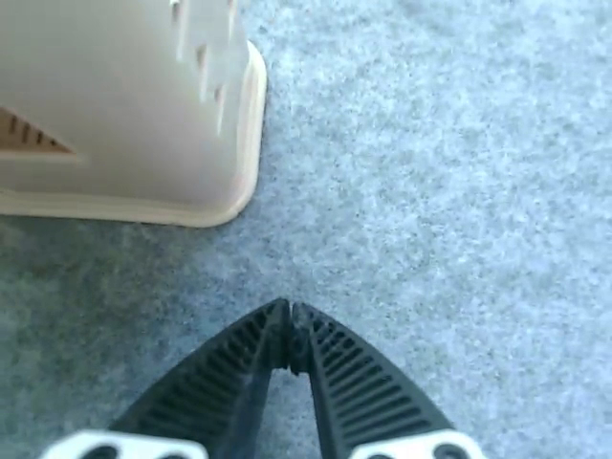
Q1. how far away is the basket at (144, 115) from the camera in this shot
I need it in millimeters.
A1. 80 mm or so.

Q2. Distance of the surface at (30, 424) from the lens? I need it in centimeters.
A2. Approximately 13.7 cm.

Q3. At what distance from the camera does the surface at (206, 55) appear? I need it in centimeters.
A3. I'd say 9.6 cm.

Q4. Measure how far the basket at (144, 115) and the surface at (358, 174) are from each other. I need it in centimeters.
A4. 8.7 cm or so.

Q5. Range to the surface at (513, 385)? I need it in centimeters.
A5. That's 13.8 cm.

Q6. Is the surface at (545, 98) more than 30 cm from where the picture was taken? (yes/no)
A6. No

